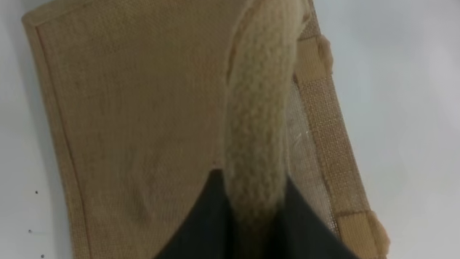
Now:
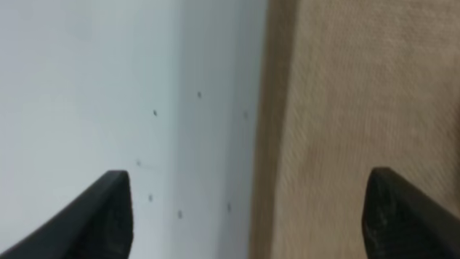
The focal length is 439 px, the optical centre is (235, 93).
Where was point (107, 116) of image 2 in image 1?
out of view
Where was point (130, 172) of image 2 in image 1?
[16, 239]
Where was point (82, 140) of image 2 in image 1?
out of view
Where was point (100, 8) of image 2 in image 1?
out of view
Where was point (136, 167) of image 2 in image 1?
[21, 234]
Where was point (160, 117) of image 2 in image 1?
[33, 193]
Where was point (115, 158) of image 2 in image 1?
[4, 231]
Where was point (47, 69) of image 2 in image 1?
out of view
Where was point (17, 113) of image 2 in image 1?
out of view
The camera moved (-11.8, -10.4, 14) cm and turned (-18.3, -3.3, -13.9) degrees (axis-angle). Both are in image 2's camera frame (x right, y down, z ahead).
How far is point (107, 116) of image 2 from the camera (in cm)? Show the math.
In image 1: out of view, so can't triangulate
Depth ≈ 29.1 cm
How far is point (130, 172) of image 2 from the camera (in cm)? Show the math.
In image 1: (16, 239)
Lens distortion: small
Without the rotation = (16, 239) rotated by (18.3, 3.3, 13.9) degrees = (43, 43)
Disparity in y = 43 − 172 = -129 px
Pixels from centre = 43 − 93 = -50 px
Depth = (focal length × move down − pixels from centre × move ahead) / disparity = (439 × (-10.4) − (-50) × 14) / (-129) = (-4565.6 − (-700)) / (-129) = -3865.6 / (-129) = 30.0 cm
